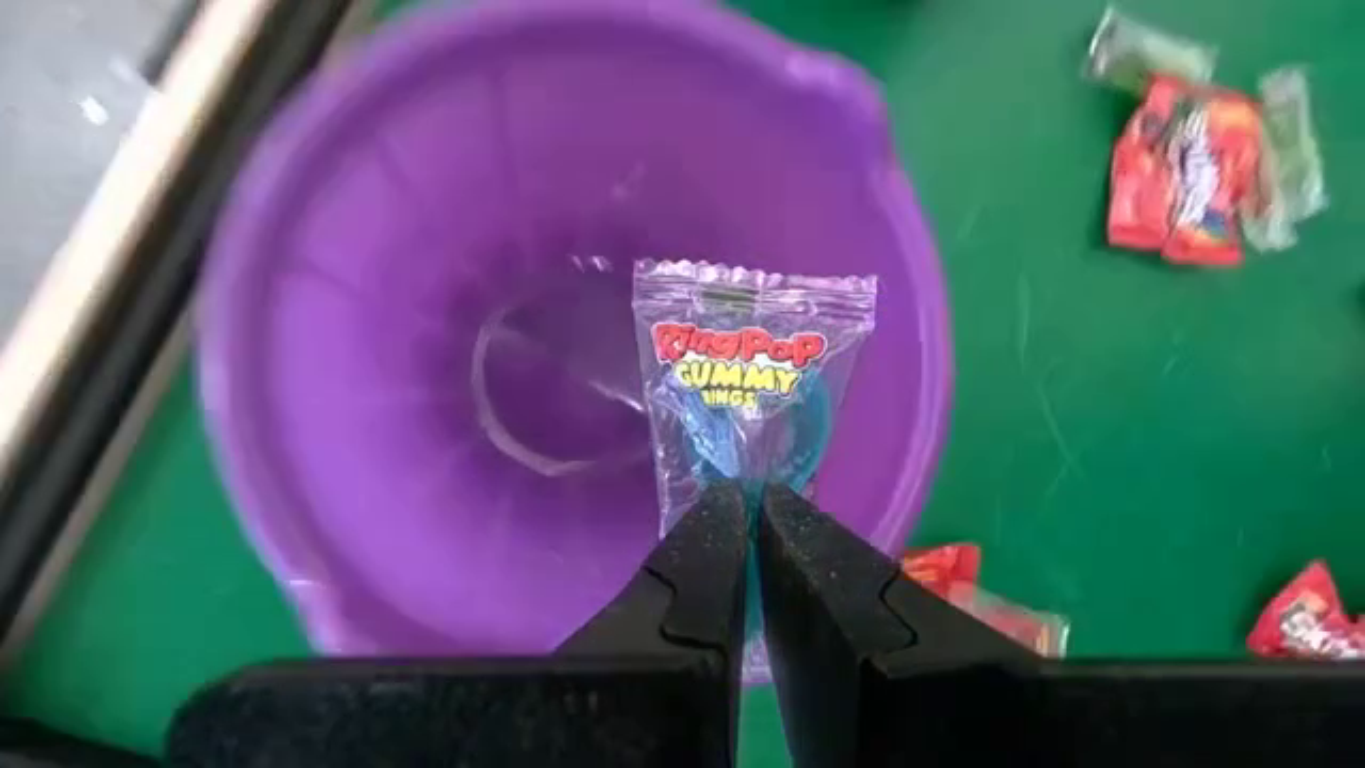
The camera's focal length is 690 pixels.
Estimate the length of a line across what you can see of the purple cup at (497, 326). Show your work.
Actual size ≈ 16.5 cm
Opposite edges: (207, 410), (916, 207)
Size in the image = √((916 - 207)² + (410 - 207)²) = 737 px
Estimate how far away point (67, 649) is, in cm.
24.4
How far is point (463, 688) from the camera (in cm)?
3.5
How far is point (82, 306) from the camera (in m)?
0.236
